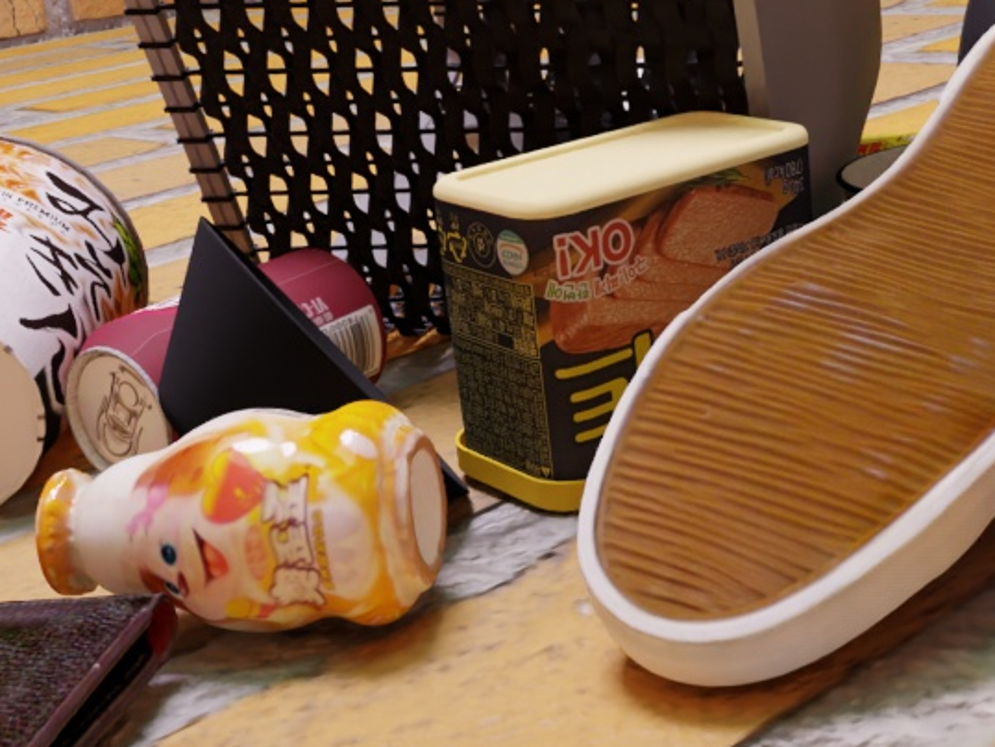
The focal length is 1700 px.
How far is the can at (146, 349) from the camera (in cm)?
62.7
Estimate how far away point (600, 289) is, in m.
0.541
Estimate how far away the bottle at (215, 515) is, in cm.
47.7
